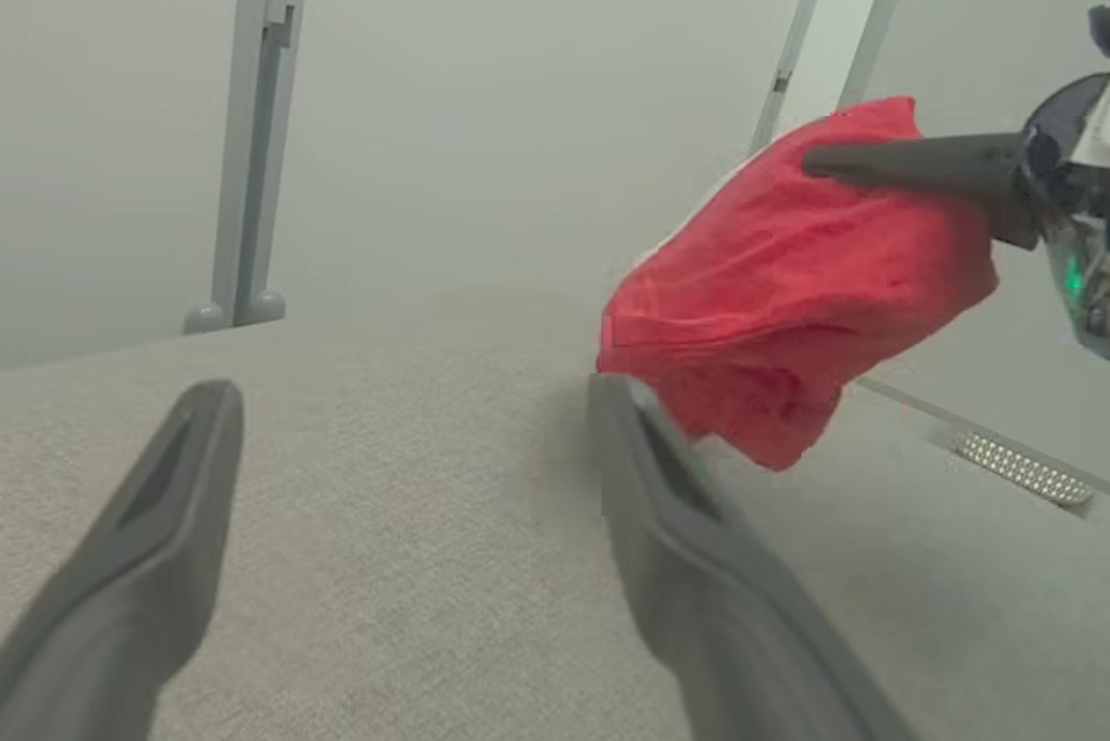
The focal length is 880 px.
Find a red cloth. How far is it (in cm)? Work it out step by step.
Pixel: (814, 272)
Opposite edges: (717, 190), (870, 367)
Size in pixels = √((870 - 717)² + (367 - 190)²) = 234 px
Real size ≈ 8.9 cm
Distance from the camera = focal length × real size / size in pixels = 880 × 8.9 / 234 = 33.5 cm
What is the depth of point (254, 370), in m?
0.416
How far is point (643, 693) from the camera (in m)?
0.253
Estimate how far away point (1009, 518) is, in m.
0.406
